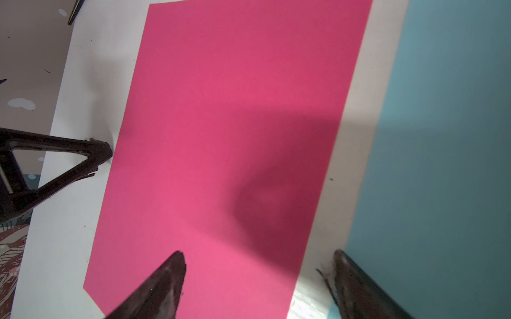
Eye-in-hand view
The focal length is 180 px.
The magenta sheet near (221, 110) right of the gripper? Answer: no
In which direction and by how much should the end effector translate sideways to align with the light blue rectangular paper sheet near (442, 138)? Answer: right by 82 millimeters
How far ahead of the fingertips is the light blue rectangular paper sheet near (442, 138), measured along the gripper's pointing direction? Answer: approximately 17 millimeters
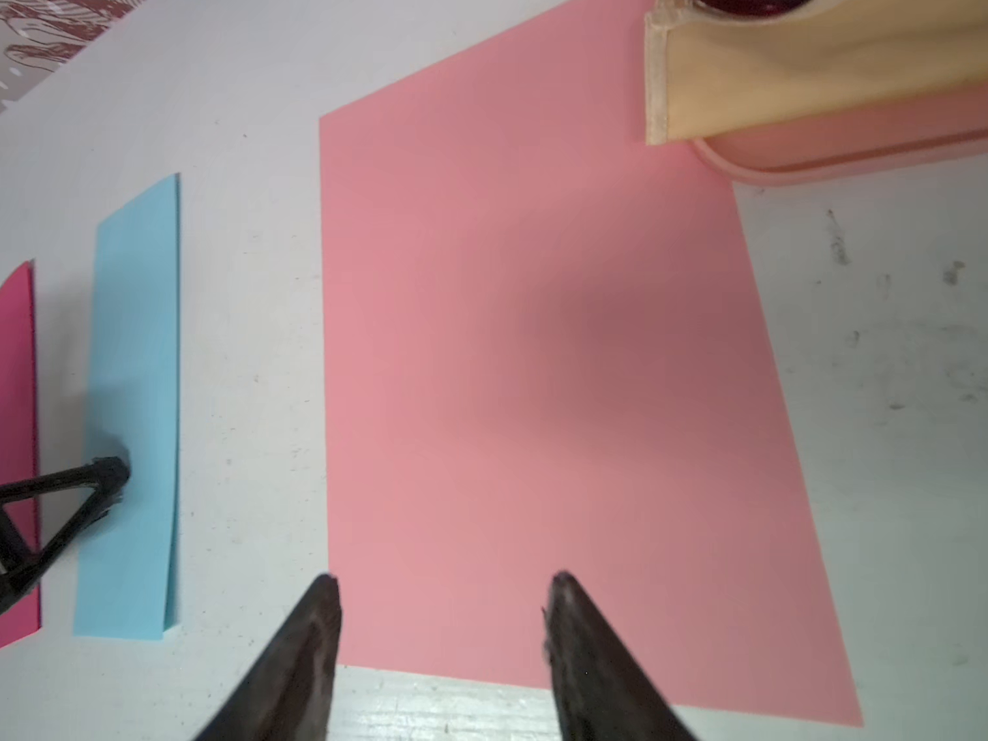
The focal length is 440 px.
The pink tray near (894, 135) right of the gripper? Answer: yes
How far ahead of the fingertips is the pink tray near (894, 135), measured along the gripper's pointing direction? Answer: approximately 114 millimeters
